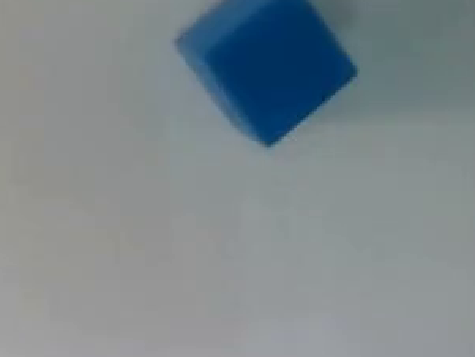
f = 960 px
Quick one: is the small blue block under 0.07 m wide? (yes/no)
yes
